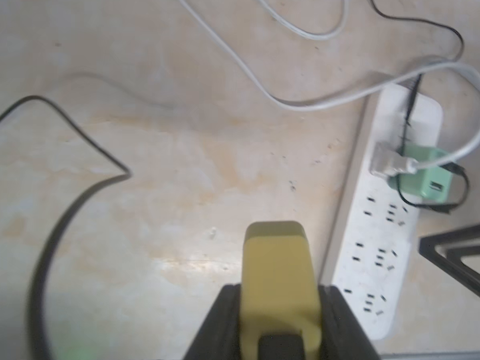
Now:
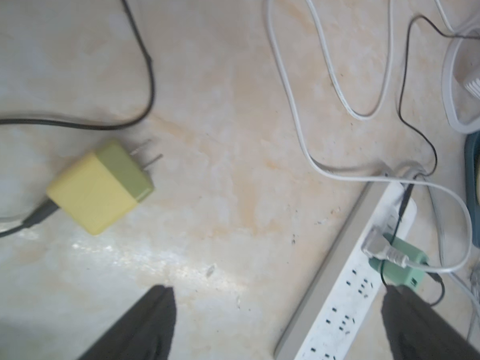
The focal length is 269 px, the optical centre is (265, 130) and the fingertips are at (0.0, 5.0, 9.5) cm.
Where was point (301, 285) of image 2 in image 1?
[321, 230]
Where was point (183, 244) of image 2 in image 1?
[177, 216]
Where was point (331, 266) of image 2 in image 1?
[345, 202]
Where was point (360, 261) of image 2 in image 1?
[375, 185]
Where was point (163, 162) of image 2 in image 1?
[131, 151]
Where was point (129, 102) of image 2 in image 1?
[87, 115]
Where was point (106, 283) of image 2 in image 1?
[124, 261]
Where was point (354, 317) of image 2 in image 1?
[393, 250]
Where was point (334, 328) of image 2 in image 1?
[369, 264]
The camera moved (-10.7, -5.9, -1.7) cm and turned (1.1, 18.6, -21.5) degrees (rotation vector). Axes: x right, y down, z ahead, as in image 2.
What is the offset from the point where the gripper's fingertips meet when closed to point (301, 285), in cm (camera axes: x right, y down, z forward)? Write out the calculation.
In image 1: (321, 230)
Lens distortion: small
Corrected for the turn = (321, 230) rotated by (-1.1, -18.6, 21.5) degrees = (193, 234)
Parallax in x = 193 − 301 = -108 px
Pixels from centre = 193 − 265 = -72 px
Depth = (focal length × move right − pixels from centre × move ahead) / parallax = (269 × (-10.7) − (-72) × (-1.7)) / (-108) = (-2878.3 − 122.4) / (-108) = -3000.7 / (-108) = 27.8 cm
Right of the camera ≈ 3.6 cm
Down from the camera ≈ 15.0 cm
Offset = (right, down, depth) − fingertips = (3.6, 15.0, 27.8) − (0.0, 5.0, 9.5) = (3.6, 10.0, 18.3) cm
Between the fingers? no
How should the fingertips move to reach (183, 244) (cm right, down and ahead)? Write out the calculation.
In image 1: (177, 216)
Lens distortion: small
Corrected for the turn = (177, 216) rotated by (-1.1, -18.6, 21.5) degrees = (31, 175)
Parallax in x = 31 − 183 = -152 px
Pixels from centre = 31 − 265 = -234 px
Depth = (focal length × move right − pixels from centre × move ahead) / parallax = (269 × (-10.7) − (-234) × (-1.7)) / (-152) = (-2878.3 − 397.8) / (-152) = -3276.1 / (-152) = 21.6 cm
Right of the camera ≈ -6.7 cm
Down from the camera ≈ 8.6 cm
Offset = (right, down, depth) − fingertips = (-6.7, 8.6, 21.6) − (0.0, 5.0, 9.5) = (-6.7, 3.6, 12.1) cm
Between the fingers? no
